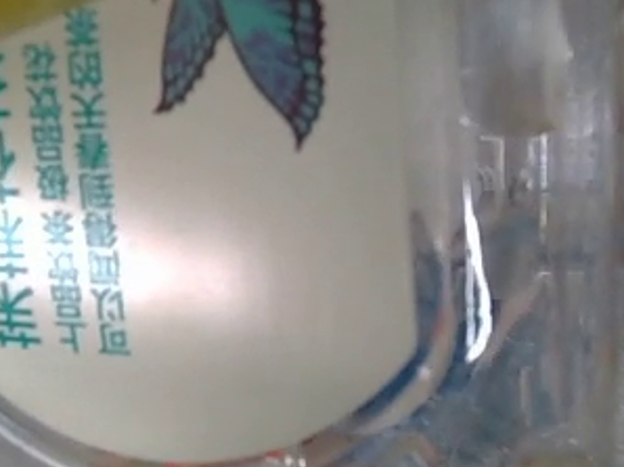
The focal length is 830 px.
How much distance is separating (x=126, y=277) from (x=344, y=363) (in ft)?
0.054

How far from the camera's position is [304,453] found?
0.059 m

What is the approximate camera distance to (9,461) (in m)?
0.062

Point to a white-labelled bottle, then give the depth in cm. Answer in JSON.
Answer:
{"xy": [237, 183], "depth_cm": 5.5}

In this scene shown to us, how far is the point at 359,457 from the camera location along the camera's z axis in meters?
0.060

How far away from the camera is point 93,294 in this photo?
58 millimetres

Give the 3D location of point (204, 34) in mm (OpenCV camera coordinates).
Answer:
(-7, -13, 53)

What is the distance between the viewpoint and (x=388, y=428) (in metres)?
0.060

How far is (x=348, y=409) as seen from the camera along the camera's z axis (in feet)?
0.193

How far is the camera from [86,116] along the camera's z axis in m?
0.055

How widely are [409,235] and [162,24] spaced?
0.022 m

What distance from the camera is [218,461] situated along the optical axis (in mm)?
60

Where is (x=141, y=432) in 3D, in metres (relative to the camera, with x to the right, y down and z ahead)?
(-0.013, 0.015, 0.060)

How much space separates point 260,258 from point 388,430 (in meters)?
0.016
